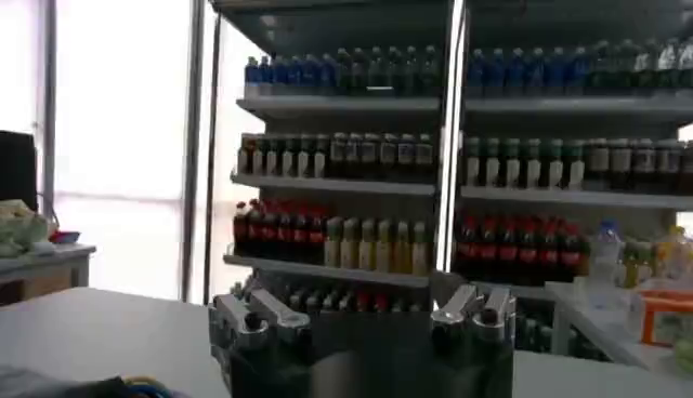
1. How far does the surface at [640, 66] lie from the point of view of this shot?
About 128.9cm from the camera.
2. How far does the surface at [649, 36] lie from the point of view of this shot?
About 144.1cm from the camera.
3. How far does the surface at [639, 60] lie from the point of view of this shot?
About 129.3cm from the camera.
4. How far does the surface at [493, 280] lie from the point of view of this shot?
About 133.1cm from the camera.
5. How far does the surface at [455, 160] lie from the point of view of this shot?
About 125.5cm from the camera.
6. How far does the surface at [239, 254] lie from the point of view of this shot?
About 158.8cm from the camera.
